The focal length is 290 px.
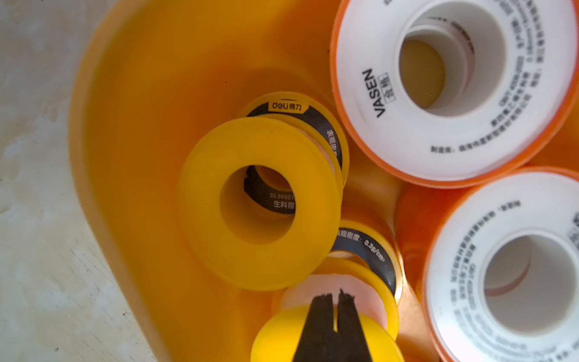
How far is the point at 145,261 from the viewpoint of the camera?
9.4cm

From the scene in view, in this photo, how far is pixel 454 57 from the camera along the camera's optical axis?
9.9 cm

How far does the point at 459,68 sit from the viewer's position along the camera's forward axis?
97mm

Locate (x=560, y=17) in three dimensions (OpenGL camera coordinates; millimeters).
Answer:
(72, 41, -64)

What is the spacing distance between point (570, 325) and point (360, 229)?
74 mm

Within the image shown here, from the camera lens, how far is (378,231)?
128 mm

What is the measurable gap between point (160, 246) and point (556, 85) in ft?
0.409

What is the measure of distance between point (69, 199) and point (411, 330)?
0.613 feet

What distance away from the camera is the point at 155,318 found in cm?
9.3

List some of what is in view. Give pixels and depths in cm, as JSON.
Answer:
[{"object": "yellow roll", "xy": [203, 206], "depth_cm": 10.4}]

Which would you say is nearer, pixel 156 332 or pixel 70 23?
pixel 156 332

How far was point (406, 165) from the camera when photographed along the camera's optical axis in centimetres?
8.4

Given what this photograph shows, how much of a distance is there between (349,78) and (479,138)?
1.64 inches

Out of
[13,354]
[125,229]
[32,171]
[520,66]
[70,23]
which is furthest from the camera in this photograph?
[13,354]

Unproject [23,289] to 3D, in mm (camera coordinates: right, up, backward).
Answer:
(-144, -54, -187)

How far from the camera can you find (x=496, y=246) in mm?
83

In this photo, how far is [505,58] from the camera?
0.235ft

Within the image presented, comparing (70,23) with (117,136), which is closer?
(117,136)
